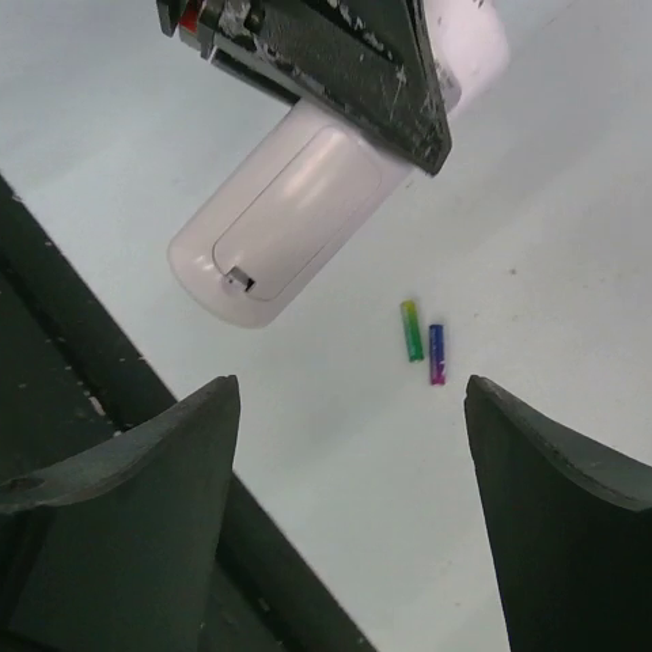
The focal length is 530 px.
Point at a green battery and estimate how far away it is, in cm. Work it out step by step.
Position in the image: (408, 309)
Endpoints: (407, 300), (416, 361)
Apparent size = sqrt((416 - 407)^2 + (361 - 300)^2) = 62 px
Real size ≈ 4.4 cm
Distance = focal length * real size / apparent size = 530 * 4.4 / 62 = 37.6 cm
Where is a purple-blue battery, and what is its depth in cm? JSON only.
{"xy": [438, 338], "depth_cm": 37.6}
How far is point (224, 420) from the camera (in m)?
0.133
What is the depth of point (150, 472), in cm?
8.6
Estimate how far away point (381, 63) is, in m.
0.158
